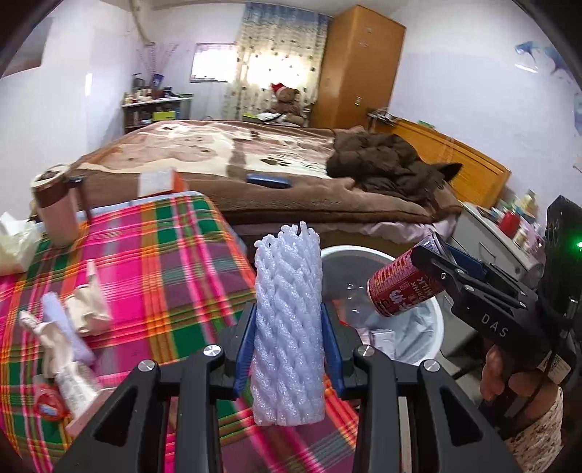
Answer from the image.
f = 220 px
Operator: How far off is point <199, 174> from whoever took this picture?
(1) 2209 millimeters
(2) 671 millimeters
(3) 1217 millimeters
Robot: 2
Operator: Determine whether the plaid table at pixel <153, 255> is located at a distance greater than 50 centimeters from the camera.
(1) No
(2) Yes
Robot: 1
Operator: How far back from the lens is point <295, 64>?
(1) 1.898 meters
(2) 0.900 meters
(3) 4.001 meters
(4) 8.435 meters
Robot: 1
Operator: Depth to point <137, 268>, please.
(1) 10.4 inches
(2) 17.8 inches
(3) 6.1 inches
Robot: 1
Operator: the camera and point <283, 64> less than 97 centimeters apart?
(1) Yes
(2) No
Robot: 2
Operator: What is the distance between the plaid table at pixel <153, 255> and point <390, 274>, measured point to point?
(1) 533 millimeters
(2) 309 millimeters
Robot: 2
